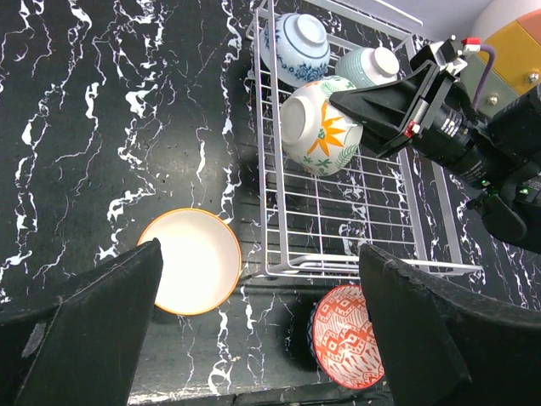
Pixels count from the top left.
Operator: How long would a straight line from the surface at column 137, row 131 to the surface at column 255, row 196 be?
Robot: about 17.5 cm
Operator: How long would a straight line from the surface at column 476, row 283 to the surface at column 504, row 101 be?
Robot: about 39.8 cm
Operator: How long would a straight line from the surface at column 386, row 268 to the surface at column 504, row 36 be?
Robot: about 72.9 cm
Operator: What is the depth value of the surface at column 504, row 101?
Robot: about 71.5 cm
Operator: Depth of the surface at column 137, row 131 from the viewer?
Robot: about 41.8 cm
